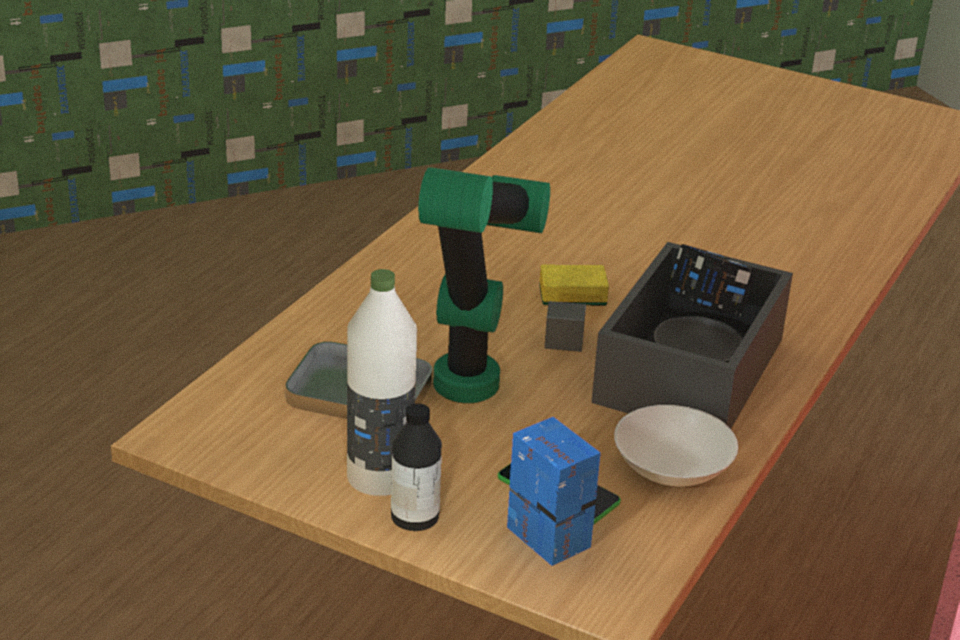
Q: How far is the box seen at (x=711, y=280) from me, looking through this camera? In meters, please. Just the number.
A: 2.37
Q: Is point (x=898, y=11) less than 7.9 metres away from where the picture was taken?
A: Yes.
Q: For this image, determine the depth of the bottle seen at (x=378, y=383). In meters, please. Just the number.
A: 2.06
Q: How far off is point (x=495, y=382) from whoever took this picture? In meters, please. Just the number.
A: 2.35
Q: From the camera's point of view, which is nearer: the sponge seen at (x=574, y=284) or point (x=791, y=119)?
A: sponge seen at (x=574, y=284)
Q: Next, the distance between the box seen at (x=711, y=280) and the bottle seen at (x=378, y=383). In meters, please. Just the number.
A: 0.57
